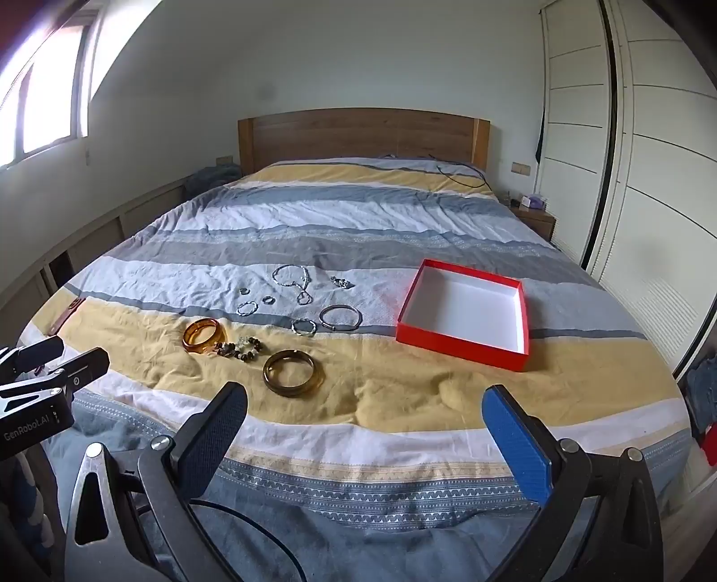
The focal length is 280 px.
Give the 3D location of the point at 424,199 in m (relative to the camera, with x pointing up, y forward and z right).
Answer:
(0.481, 1.172, 0.270)

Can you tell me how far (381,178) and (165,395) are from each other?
1.47 m

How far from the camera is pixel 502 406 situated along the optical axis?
8.7 centimetres

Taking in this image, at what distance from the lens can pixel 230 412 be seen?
0.284 feet

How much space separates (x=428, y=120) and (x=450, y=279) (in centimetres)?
162.5

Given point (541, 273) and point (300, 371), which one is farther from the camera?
point (541, 273)

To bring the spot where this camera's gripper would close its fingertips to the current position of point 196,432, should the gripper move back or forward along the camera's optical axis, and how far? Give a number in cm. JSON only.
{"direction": "back", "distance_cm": 6.3}

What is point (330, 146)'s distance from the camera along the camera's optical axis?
172.0cm

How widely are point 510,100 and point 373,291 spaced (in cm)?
204.3

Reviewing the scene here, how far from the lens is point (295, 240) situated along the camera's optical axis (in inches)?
27.79

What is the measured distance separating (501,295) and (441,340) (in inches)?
8.61

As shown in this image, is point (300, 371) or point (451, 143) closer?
point (300, 371)

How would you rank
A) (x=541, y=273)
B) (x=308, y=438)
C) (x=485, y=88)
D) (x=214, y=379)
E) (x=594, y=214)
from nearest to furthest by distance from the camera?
(x=308, y=438) < (x=214, y=379) < (x=541, y=273) < (x=594, y=214) < (x=485, y=88)

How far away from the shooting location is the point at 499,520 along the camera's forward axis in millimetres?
186

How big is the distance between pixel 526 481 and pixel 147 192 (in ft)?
7.08

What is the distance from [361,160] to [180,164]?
1.42m

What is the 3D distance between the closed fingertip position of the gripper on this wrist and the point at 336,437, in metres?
0.18

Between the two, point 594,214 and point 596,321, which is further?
point 594,214

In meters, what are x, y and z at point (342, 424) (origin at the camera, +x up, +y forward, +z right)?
(-0.133, 0.288, -0.026)

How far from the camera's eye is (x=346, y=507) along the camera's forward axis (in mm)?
216

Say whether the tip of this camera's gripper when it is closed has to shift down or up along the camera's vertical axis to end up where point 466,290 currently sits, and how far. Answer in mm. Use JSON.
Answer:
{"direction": "up", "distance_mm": 66}

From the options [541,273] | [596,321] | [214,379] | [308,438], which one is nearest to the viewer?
[308,438]

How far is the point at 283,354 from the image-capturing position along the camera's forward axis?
37.1 centimetres

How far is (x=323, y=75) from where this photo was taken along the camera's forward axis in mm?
1440

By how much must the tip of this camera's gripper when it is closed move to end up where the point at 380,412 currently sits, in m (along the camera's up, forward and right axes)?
(-0.091, 0.183, 0.018)

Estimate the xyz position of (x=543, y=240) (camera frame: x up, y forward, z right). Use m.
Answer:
(0.234, 0.831, 0.645)

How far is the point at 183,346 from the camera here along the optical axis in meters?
0.38
